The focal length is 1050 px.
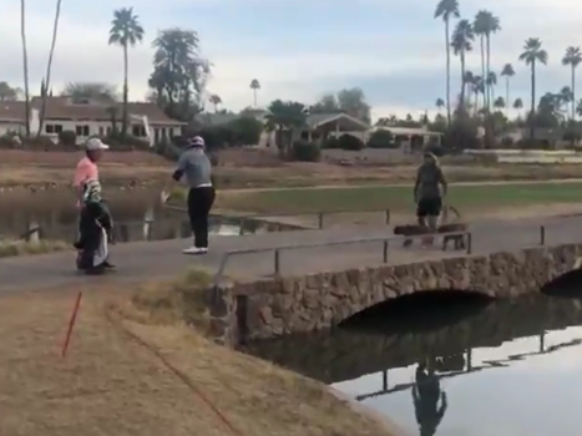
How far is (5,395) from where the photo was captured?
7642mm

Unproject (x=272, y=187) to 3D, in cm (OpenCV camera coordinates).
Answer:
(-93, -151, 5177)

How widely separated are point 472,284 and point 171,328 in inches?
316

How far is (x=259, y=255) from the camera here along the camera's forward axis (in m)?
16.1

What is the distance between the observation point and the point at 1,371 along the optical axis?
8108 mm

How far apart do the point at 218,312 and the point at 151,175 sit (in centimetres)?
4832

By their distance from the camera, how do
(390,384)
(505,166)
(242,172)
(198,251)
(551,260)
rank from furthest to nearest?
(505,166), (242,172), (551,260), (198,251), (390,384)

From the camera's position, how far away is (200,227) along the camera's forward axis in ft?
49.0

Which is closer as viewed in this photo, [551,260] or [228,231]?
[551,260]

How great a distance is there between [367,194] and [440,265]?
91.5ft

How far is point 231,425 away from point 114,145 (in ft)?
218

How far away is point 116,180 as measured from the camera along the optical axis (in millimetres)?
58018

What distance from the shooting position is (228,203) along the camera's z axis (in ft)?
131

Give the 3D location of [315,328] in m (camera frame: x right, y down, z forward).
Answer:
(0.34, 1.53, 14.50)

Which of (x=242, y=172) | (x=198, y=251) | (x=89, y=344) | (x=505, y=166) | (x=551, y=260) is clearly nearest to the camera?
(x=89, y=344)

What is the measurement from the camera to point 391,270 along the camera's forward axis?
616 inches

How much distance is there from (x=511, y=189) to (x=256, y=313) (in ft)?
118

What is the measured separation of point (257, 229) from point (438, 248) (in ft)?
31.8

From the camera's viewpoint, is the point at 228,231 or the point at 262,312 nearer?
the point at 262,312

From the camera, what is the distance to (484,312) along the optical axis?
1811cm

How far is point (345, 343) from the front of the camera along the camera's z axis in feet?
49.3

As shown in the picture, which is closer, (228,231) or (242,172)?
(228,231)

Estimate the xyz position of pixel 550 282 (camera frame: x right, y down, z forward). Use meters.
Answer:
(4.88, 1.21, 19.79)
